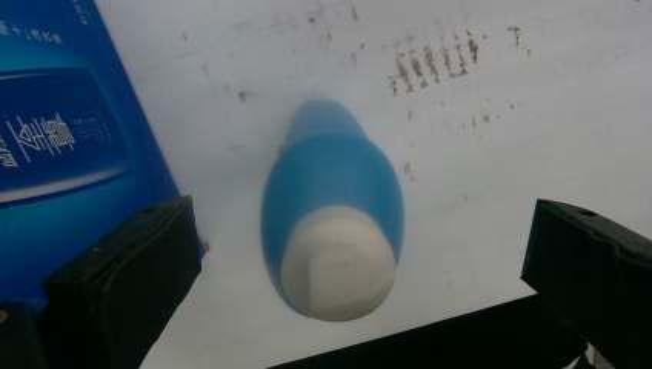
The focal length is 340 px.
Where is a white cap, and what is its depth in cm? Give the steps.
Location: (339, 269)
Edge pixels: (338, 206), (338, 320)
Apparent size = 320 - 206 = 114 px
Physical size ≈ 3.2 cm
Distance from the camera = focal length · physical size / apparent size = 340 · 3.2 / 114 = 9.5 cm
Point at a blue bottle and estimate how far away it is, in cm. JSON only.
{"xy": [331, 222], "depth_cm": 9.3}
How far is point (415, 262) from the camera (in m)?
0.31
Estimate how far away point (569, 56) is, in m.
0.26
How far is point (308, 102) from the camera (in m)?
0.26
